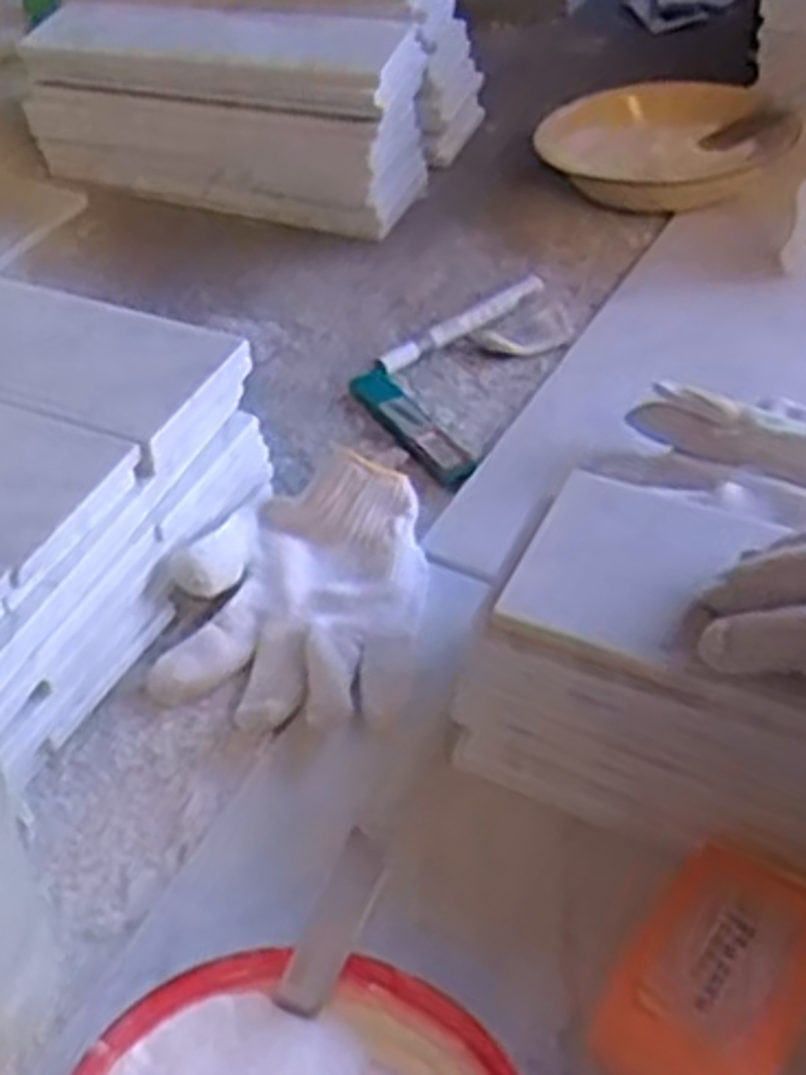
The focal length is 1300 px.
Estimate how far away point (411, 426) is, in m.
0.806
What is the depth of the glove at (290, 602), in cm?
68.6
